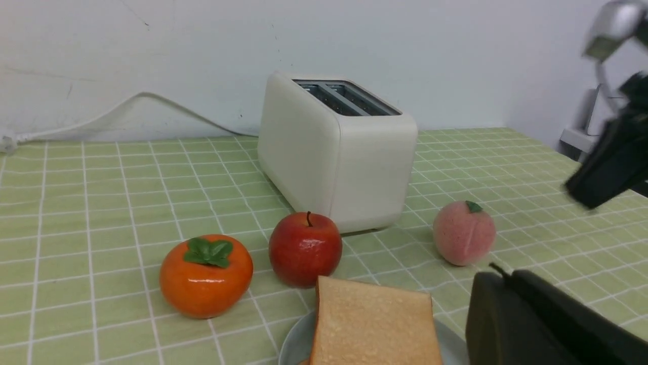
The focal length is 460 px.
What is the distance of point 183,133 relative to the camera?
798 mm

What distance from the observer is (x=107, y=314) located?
0.41 metres

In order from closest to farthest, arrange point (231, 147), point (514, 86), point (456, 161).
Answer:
point (231, 147) < point (456, 161) < point (514, 86)

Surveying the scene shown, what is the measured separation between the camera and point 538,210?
76.2 centimetres

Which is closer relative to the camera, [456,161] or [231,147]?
[231,147]

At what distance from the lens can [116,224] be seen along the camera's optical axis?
1.732 feet

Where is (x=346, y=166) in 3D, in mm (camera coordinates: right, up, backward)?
(22, 25, -507)

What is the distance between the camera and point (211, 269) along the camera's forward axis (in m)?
0.41

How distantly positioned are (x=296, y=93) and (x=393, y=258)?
0.779 ft

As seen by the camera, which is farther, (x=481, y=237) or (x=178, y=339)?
(x=481, y=237)

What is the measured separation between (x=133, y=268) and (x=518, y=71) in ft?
3.20

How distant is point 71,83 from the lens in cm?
68.0

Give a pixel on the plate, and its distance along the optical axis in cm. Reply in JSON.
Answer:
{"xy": [294, 344], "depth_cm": 40.1}

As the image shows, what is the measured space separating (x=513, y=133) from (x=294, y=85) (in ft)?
2.46

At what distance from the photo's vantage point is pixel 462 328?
0.47m

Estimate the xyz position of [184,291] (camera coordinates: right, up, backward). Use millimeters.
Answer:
(-122, -89, -393)

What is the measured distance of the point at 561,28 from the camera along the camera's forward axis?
42.68 inches

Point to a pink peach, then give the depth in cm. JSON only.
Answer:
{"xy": [463, 232], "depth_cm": 53.9}

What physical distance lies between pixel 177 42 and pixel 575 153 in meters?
1.13
